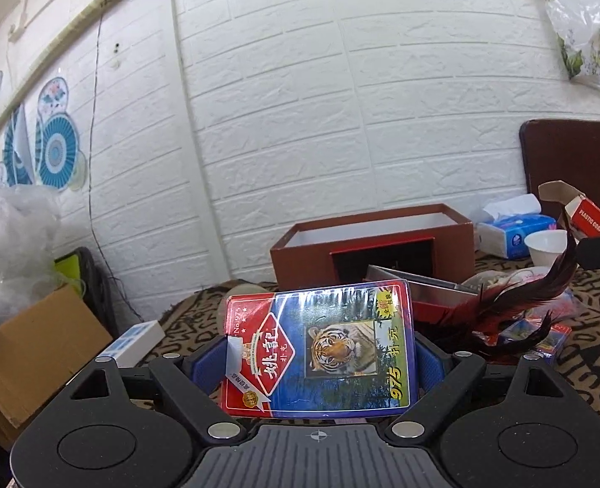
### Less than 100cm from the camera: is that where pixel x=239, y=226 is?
yes

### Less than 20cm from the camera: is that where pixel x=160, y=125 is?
no

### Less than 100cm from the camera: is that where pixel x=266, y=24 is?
yes

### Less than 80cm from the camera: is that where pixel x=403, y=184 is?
yes

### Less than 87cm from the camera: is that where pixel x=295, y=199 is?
yes

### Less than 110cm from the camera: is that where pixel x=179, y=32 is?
yes

